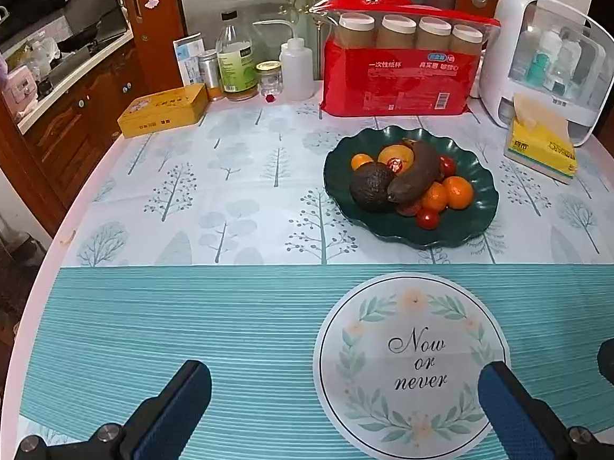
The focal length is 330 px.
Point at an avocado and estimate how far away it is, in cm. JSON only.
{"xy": [370, 185], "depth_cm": 36.4}
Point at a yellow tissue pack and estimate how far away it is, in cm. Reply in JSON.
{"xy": [542, 141], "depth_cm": 44.4}
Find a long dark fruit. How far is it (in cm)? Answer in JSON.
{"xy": [417, 169], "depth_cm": 36.3}
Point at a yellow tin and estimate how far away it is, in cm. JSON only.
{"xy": [163, 110], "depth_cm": 50.7}
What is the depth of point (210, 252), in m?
0.373
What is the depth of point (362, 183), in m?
0.367
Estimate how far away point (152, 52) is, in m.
0.535
